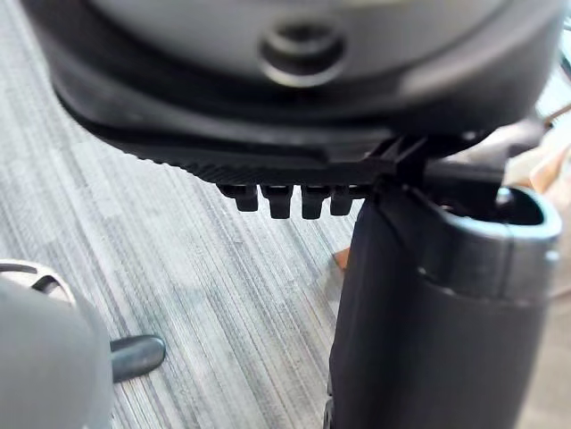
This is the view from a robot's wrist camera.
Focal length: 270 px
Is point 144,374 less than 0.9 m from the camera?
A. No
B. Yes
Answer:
B
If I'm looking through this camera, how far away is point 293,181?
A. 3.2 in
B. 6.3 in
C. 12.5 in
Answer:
A
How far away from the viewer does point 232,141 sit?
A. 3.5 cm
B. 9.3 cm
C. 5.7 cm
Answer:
C
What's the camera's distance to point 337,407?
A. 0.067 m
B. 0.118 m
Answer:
A
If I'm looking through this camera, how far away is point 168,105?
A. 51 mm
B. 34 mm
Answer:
A
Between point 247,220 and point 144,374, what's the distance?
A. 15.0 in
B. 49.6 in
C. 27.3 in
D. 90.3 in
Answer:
A
